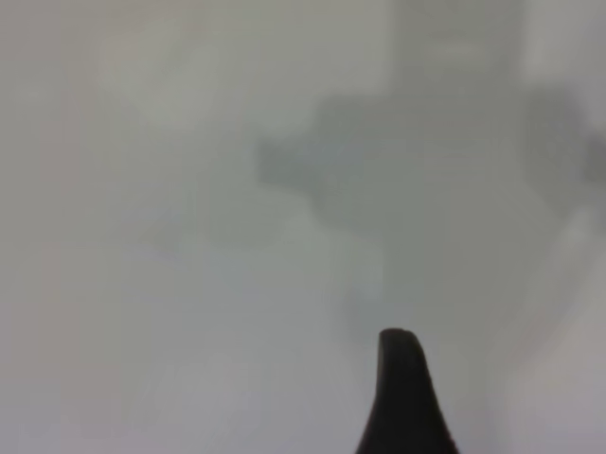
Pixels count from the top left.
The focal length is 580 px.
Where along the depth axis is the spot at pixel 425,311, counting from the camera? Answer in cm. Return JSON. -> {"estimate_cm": 29.5}
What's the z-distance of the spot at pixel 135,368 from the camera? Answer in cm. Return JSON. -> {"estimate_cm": 34.4}
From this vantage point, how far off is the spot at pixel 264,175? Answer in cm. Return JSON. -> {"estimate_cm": 28.8}
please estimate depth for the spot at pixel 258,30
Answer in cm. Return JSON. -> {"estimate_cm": 26.5}
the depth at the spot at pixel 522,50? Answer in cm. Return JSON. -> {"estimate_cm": 24.6}
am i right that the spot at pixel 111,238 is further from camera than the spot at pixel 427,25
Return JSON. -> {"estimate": true}
